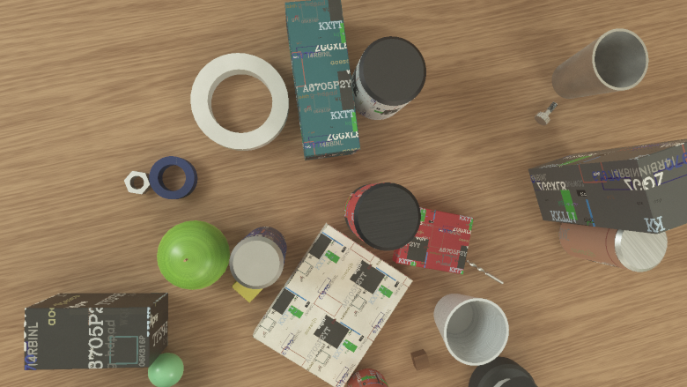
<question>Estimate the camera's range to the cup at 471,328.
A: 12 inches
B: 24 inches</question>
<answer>B</answer>
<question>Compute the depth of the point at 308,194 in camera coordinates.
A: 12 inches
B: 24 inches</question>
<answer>B</answer>
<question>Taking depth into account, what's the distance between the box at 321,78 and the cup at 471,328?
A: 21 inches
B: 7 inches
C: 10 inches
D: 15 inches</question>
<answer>D</answer>
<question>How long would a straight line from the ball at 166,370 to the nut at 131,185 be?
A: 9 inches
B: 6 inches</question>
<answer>A</answer>
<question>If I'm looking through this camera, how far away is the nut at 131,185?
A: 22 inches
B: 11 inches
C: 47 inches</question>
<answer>A</answer>
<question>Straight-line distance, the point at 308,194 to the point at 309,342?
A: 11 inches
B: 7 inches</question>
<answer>B</answer>
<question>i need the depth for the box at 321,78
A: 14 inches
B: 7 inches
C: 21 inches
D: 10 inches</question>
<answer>C</answer>
